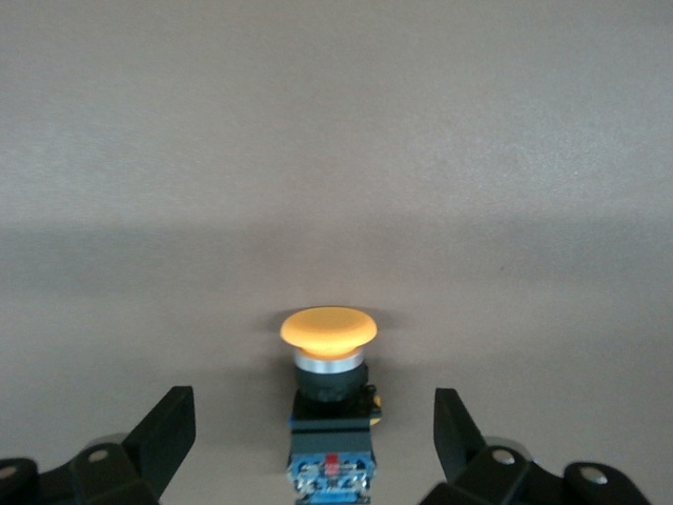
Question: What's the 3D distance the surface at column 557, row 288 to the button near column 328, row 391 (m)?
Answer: It's about 0.113 meters.

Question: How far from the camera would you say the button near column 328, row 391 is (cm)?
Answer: 16.2 centimeters.

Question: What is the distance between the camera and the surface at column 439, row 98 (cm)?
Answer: Roughly 17.2 centimeters.

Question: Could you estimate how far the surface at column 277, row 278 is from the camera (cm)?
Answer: Looks like 18.2 centimeters.

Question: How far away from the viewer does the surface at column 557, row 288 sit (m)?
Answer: Its depth is about 0.184 meters.

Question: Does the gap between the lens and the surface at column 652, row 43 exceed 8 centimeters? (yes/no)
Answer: yes

